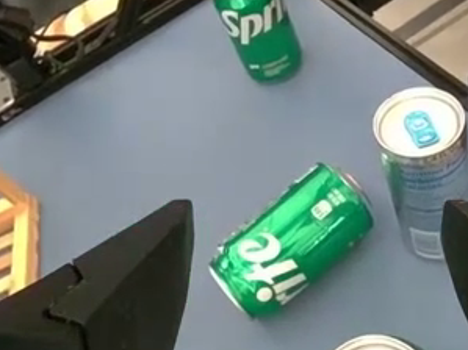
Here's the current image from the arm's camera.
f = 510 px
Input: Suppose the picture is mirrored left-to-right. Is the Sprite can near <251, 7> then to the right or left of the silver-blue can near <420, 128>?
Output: right
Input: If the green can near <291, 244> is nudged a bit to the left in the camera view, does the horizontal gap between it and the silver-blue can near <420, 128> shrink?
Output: no
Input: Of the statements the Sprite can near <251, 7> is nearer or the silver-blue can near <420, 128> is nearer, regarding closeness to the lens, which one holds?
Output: the silver-blue can is nearer
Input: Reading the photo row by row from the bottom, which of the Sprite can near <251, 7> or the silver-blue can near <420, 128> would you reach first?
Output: the silver-blue can
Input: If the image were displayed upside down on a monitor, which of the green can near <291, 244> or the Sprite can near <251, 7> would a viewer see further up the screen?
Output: the green can
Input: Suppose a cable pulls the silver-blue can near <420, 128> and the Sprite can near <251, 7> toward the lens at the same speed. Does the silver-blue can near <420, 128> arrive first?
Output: yes
